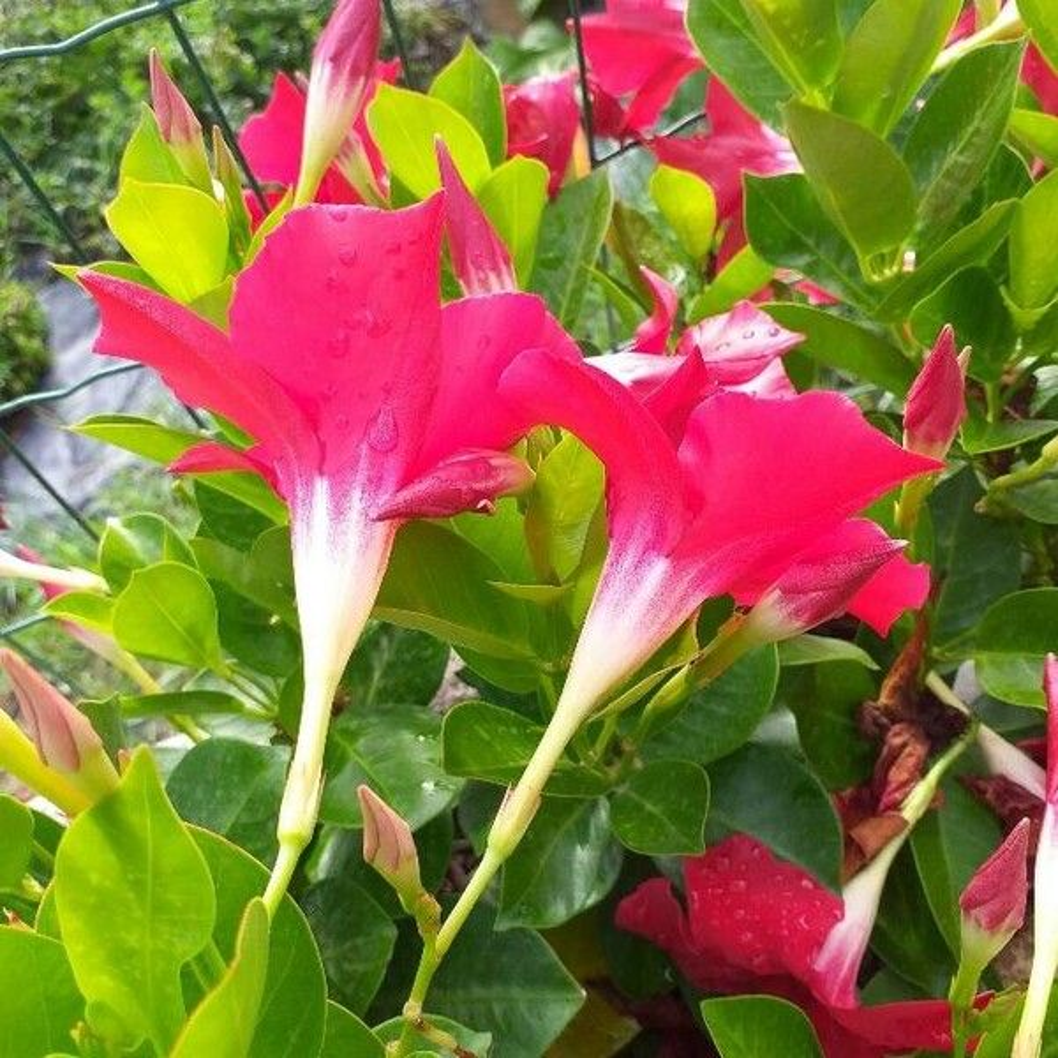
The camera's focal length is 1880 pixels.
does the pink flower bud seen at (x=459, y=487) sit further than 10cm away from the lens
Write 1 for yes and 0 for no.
1
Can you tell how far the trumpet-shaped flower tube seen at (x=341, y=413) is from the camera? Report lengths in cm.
23.8cm
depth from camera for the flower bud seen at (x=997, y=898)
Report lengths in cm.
23.9cm
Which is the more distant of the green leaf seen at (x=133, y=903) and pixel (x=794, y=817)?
Pixel (x=794, y=817)
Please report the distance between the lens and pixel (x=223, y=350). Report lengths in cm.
22.9cm
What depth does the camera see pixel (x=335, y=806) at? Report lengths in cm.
29.8cm
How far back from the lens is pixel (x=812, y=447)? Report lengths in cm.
22.2cm
